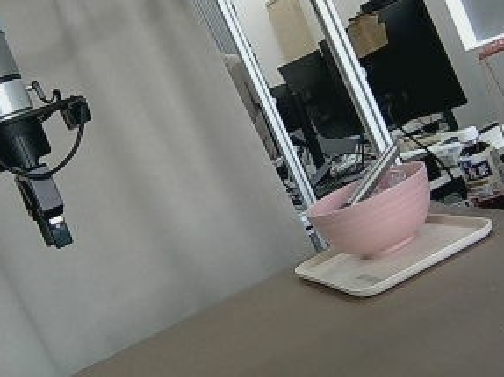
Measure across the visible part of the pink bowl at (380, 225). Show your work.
Physical size ≈ 16.8 cm
Edges: (321, 236), (428, 197)
Size in pixels = √((428 − 321)² + (236 − 197)²) = 114 px
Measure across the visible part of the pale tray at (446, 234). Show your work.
Physical size ≈ 25.3 cm
Edges: (318, 283), (491, 225)
Size in pixels = √((491 − 318)² + (283 − 225)²) = 182 px
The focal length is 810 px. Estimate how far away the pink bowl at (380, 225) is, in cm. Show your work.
Depth = focal length × physical size / size in pixels = 810 × 16.8 / 114 = 119.4 cm
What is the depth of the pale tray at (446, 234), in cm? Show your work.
Depth = focal length × physical size / size in pixels = 810 × 25.3 / 182 = 112.6 cm
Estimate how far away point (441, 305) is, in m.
0.909
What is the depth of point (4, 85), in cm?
100.4
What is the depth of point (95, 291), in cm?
193.9
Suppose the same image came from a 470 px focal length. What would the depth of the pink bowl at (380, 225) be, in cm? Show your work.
Depth = focal length × physical size / size in pixels = 470 × 16.8 / 114 = 69.3 cm
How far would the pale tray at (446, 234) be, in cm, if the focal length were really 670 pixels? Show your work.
Depth = focal length × physical size / size in pixels = 670 × 25.3 / 182 = 93.1 cm
